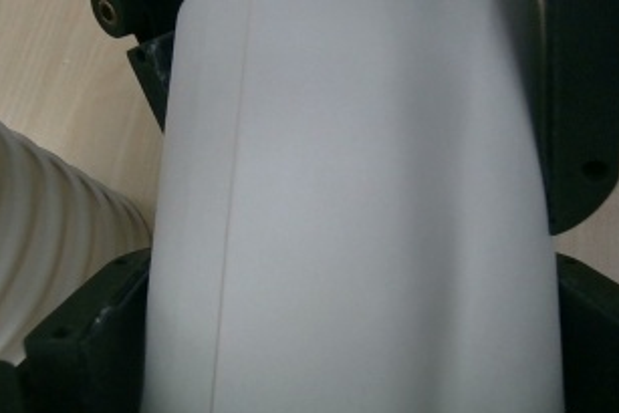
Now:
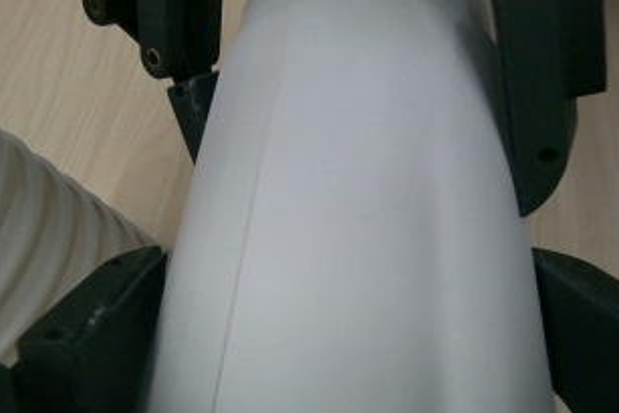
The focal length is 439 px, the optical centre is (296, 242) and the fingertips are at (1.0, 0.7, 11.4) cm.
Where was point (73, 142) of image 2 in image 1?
[21, 68]
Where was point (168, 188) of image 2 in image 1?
[129, 128]
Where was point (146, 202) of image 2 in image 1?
[104, 144]
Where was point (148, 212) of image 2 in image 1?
[107, 155]
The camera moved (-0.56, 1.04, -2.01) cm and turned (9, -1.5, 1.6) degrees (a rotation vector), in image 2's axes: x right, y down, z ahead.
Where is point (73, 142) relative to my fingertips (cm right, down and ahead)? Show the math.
Match in image 1: (21, 68)
Lens distortion: small
Without the rotation = (21, 68) rotated by (-9, 1.5, -1.6) degrees = (45, 153)
Disparity in x = 45 − 73 = -28 px
Pixels from centre = 45 − 296 = -251 px
Depth = (focal length × move right − pixels from centre × move ahead) ÷ disparity = (439 × (-0.56) − (-251) × (-2.01)) ÷ (-28) = (-245.84 − 504.51) ÷ (-28) = -750.35 ÷ (-28) = 26.8 cm
Right of the camera = (x − centre x) × depth ÷ focal length = (73 − 296) × 26.8 ÷ 439 = -13.6 cm
Down from the camera = (y − centre y) × depth ÷ focal length = (142 − 242) × 26.8 ÷ 439 = -6.1 cm
From the fingertips = (right, down, depth) − fingertips = (-13.6, -6.1, 26.8) − (1.0, 0.7, 11.4) = (-14.6, -6.8, 15.4) cm
If I closed now, would that point be between the fingertips? no
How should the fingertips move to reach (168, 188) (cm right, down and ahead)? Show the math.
Match in image 1: (129, 128)
Lens distortion: small
Without the rotation = (129, 128) rotated by (-9, 1.5, -1.6) degrees = (144, 204)
Disparity in x = 144 − 168 = -24 px
Pixels from centre = 144 − 296 = -152 px
Depth = (focal length × move right − pixels from centre × move ahead) ÷ disparity = (439 × (-0.56) − (-152) × (-2.01)) ÷ (-24) = (-245.84 − 305.52) ÷ (-24) = -551.36 ÷ (-24) = 23.0 cm
Right of the camera = (x − centre x) × depth ÷ focal length = (168 − 296) × 23.0 ÷ 439 = -6.7 cm
Down from the camera = (y − centre y) × depth ÷ focal length = (188 − 242) × 23.0 ÷ 439 = -2.8 cm
From the fingertips = (right, down, depth) − fingertips = (-6.7, -2.8, 23.0) − (1.0, 0.7, 11.4) = (-7.7, -3.5, 11.6) cm
If I closed now, would that point be between the fingertips? no
